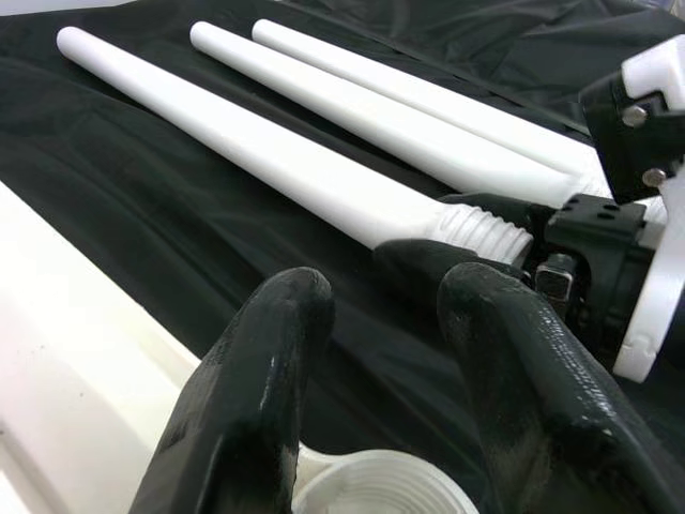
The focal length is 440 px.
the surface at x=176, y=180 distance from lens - 274 millimeters.
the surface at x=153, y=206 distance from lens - 258 millimeters.
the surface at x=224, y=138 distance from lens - 278 millimeters.
